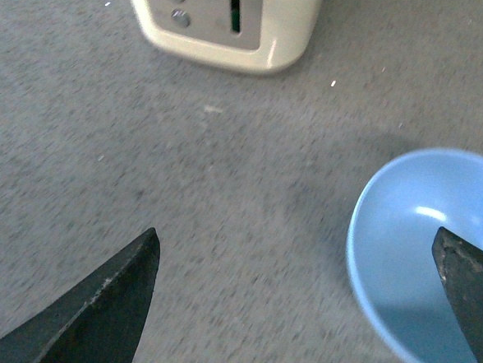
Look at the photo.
Should you shift left or right to be lined up with the blue bowl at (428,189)? Right
If the end effector travels 70 millimeters straight along where it's pointed, does it stop short of the blue bowl? Reply YES or NO. YES
